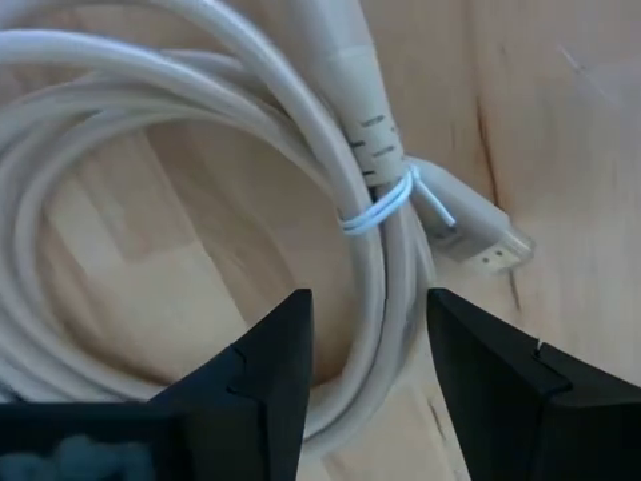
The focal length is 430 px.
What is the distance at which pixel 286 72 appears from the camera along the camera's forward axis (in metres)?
0.09

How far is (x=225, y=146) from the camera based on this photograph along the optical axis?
12.1cm

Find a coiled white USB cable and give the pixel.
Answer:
(116, 175)

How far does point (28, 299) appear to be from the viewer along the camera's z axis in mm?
139

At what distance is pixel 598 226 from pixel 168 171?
0.12 m

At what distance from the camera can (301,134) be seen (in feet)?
0.32

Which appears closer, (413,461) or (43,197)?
(43,197)

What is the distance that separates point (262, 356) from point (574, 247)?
9.8 centimetres

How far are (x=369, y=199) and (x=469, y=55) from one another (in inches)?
1.76

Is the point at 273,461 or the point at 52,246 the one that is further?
the point at 52,246

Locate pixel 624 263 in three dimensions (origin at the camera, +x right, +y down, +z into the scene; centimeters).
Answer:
(8.8, 0.7, 12.1)

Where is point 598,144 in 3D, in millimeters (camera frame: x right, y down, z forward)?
(71, -24, 107)

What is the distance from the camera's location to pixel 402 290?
0.347ft

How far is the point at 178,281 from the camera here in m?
0.14

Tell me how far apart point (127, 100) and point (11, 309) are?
0.257 ft

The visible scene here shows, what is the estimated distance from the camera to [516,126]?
110 millimetres

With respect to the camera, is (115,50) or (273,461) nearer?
(273,461)

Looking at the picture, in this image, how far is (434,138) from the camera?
116 millimetres
